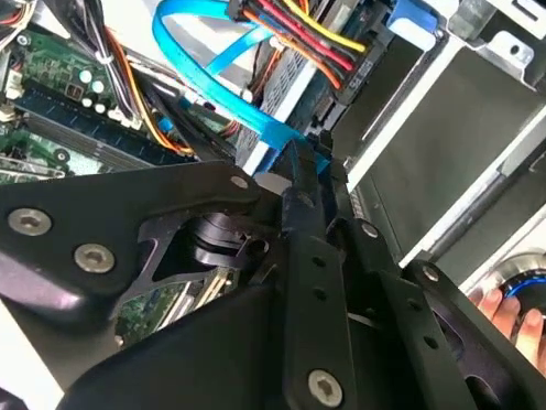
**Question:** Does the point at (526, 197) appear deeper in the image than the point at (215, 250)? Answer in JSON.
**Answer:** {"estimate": true}

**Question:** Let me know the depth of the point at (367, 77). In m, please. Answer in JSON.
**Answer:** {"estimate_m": 0.158}

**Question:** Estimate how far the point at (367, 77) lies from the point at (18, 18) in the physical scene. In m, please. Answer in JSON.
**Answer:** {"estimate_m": 0.219}

